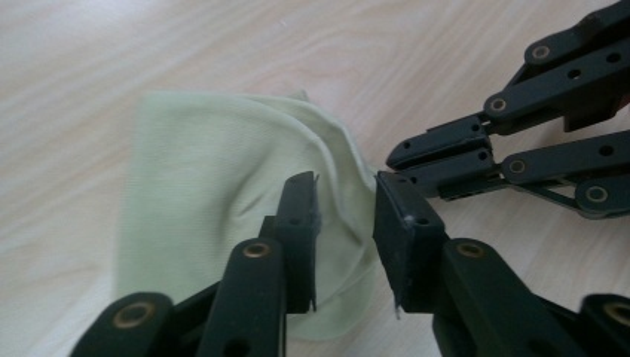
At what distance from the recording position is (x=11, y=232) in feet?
0.389

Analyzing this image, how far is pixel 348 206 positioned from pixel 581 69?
0.091m

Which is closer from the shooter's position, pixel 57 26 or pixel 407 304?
pixel 407 304

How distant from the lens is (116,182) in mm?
131

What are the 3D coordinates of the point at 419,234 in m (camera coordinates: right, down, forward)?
(0.023, 0.012, 0.072)

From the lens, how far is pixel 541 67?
11.6 centimetres

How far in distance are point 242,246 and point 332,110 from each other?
10.3 cm

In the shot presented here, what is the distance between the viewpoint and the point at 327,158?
0.411ft

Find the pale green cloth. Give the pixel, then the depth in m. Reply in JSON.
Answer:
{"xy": [225, 195], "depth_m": 0.121}

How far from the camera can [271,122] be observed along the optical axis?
0.132 m

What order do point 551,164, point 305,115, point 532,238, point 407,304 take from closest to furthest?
point 407,304 → point 551,164 → point 305,115 → point 532,238

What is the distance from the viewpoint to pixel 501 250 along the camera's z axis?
0.154 meters

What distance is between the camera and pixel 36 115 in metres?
0.133

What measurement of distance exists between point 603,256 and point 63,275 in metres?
0.246

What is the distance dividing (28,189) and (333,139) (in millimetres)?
121

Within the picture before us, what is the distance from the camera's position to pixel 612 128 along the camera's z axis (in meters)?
0.193

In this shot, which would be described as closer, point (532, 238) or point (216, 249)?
point (216, 249)

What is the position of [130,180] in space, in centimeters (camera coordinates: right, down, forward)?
(-7.6, 0.1, 13.1)
